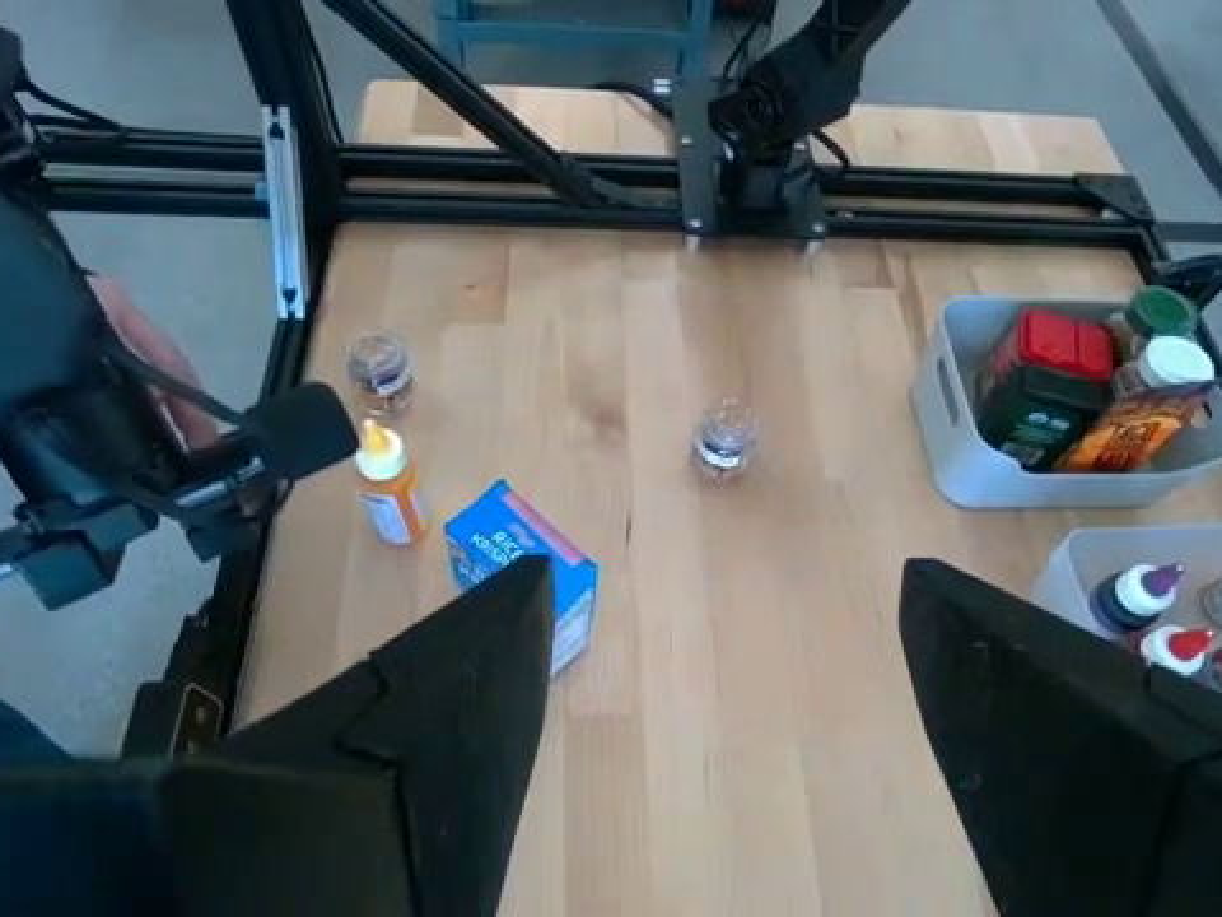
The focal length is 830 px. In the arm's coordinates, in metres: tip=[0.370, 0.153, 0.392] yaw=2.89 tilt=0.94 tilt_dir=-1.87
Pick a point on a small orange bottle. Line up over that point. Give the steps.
Small orange bottle: at (398, 513)
Going straight down, the gripper lands at: (626, 890)
Gap right in the image ≈ -0.148 m
Gap up in the image ≈ 0.202 m
Image right, in the arm's axes = (cos(yaw), sin(yaw)) = (cos(2.89), sin(2.89)) = (-0.969, 0.249)
Image up, in the arm's axes = (-sin(yaw), cos(yaw)) = (-0.249, -0.969)
Move = gap right × image right + gap up × image up = -0.148 × (-0.969, 0.249) + 0.202 × (-0.249, -0.969) = (0.093, -0.233) m
New position = tip + move = (0.370, 0.153) + (0.093, -0.233) = (0.463, -0.080) m
Distance to move = √(0.093² + (-0.233)²) = 0.251 m
Already lined up (within 0.02 m)? 0.251 ≥ 0.02, so no
